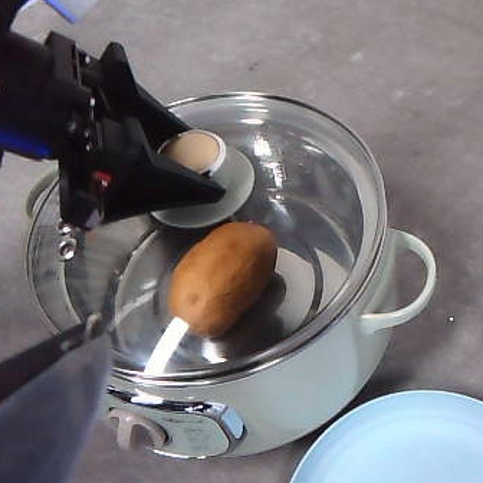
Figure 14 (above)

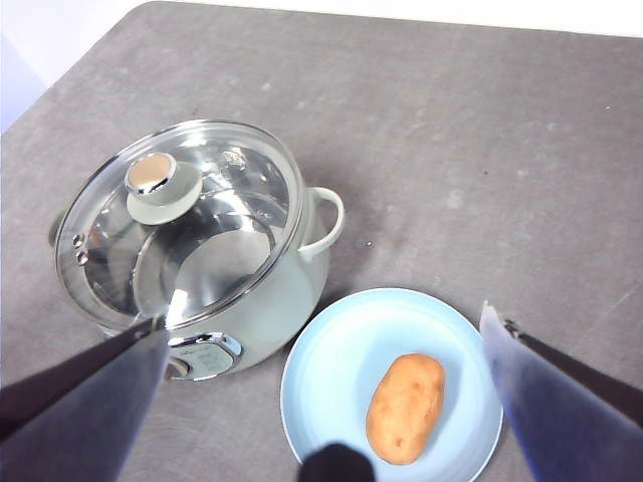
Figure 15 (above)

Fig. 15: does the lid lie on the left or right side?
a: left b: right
a
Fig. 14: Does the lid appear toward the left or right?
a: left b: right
b
